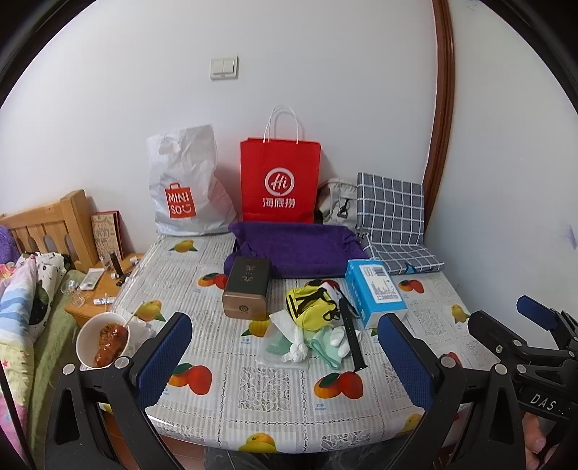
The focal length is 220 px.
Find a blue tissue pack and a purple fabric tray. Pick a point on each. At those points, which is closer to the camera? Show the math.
Blue tissue pack: pixel (374, 294), depth ≈ 40.6 cm
Purple fabric tray: pixel (296, 247), depth ≈ 61.9 cm
Compare the depths: 40.6 < 61.9
Answer: blue tissue pack
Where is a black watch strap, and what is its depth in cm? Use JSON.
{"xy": [352, 336], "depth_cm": 35.7}
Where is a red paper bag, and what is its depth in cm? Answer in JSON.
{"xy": [280, 180], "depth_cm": 61.9}
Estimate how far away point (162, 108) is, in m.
0.55
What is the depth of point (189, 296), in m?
0.44
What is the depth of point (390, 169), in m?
0.74
